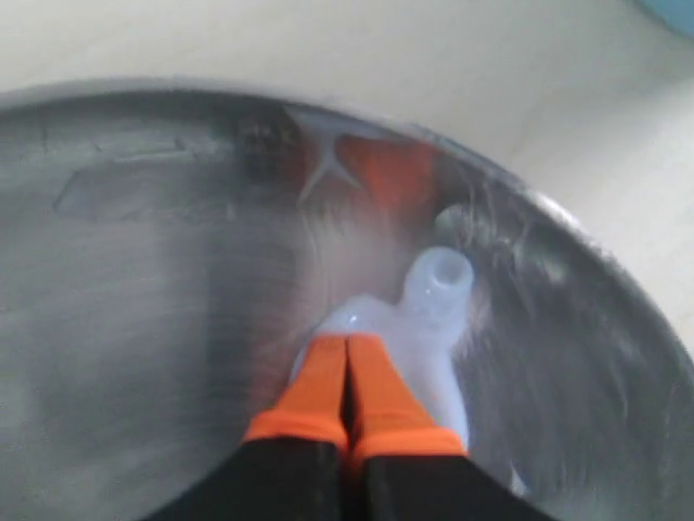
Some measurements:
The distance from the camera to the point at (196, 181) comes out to 11.9 centimetres.
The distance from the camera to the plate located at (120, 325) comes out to 11.9 centimetres.
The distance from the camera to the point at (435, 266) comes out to 12.9 centimetres.
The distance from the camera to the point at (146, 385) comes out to 12.1 centimetres.
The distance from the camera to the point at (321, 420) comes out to 8.1 centimetres.
